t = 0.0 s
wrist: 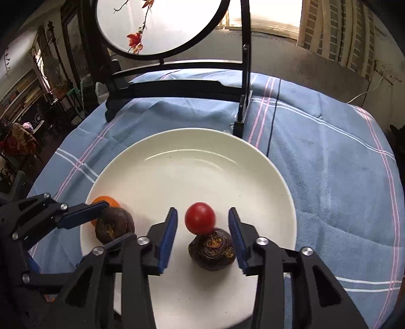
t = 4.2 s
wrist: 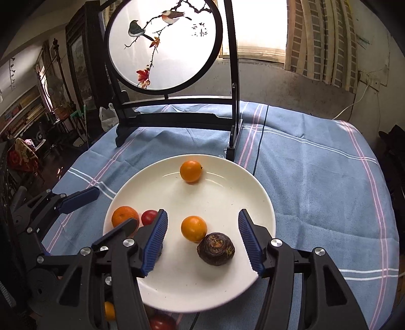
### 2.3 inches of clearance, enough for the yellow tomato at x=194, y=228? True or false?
true

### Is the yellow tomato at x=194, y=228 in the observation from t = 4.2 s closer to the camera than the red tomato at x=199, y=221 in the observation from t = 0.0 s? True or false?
false

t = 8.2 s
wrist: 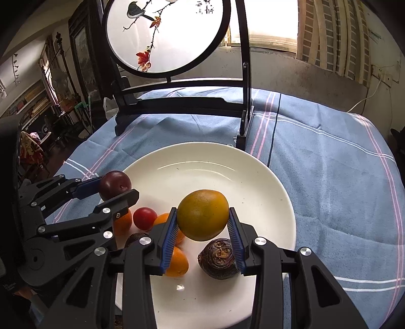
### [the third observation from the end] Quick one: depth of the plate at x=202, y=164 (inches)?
8.4

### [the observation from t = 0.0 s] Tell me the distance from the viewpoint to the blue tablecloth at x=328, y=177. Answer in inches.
7.3

